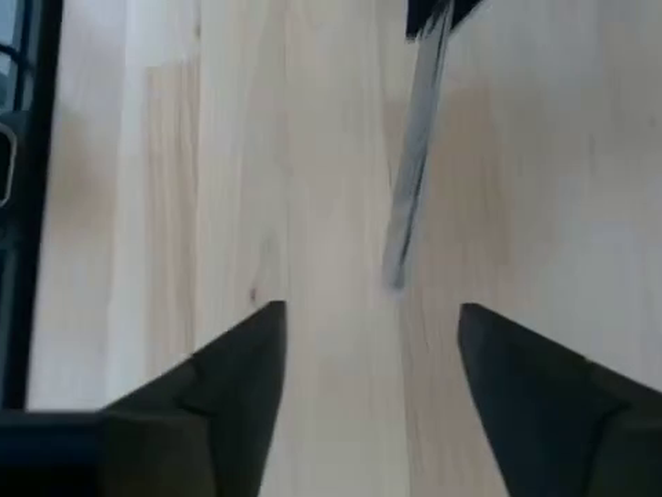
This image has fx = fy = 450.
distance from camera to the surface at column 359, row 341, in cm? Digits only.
18.8
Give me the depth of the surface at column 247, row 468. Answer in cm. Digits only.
7.7
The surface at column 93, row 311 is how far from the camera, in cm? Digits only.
22.2
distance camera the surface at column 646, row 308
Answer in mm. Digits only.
164
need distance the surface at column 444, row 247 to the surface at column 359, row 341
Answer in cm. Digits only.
5.3
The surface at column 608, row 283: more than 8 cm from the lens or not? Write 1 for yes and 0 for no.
1
